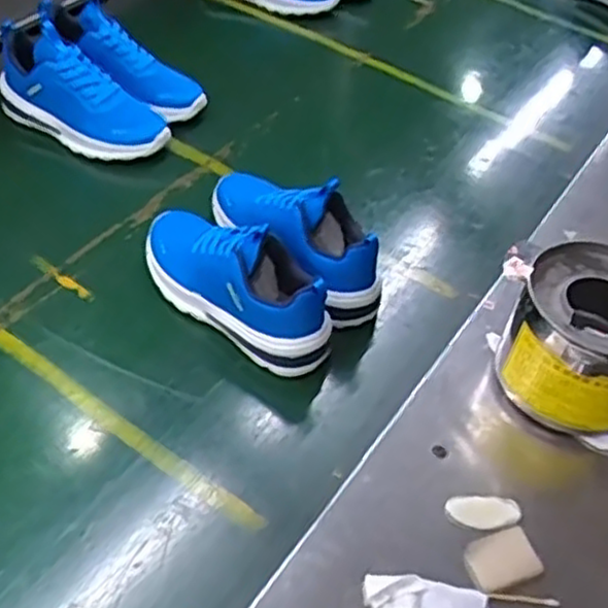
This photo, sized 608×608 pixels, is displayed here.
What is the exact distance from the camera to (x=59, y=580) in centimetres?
56.8

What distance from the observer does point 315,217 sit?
72.6 cm

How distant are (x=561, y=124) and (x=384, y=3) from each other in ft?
1.283

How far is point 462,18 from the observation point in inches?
49.18

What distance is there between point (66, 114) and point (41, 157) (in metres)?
0.060

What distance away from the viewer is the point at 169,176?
0.905m

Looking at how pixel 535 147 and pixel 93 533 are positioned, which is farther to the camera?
pixel 535 147

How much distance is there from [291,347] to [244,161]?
14.62 inches

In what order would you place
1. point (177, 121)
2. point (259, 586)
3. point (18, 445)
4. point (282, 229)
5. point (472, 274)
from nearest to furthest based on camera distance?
1. point (259, 586)
2. point (18, 445)
3. point (282, 229)
4. point (472, 274)
5. point (177, 121)

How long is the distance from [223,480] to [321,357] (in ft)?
0.529

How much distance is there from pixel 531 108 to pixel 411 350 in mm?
506

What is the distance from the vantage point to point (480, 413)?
689 mm

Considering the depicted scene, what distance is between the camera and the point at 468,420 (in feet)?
2.231

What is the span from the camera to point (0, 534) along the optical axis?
23.15 inches

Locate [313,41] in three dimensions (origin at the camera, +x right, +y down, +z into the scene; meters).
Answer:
(0.015, -0.397, 1.150)

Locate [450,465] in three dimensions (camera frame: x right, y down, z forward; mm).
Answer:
(125, 138, 642)

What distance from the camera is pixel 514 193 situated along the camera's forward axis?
965mm

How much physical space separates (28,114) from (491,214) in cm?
58.3

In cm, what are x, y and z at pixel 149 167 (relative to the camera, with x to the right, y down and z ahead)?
(-18.5, -16.4, 90.5)

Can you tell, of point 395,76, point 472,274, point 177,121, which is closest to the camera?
point 472,274

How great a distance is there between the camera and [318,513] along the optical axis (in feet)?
2.046

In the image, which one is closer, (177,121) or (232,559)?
(232,559)

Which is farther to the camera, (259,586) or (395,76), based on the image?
(395,76)
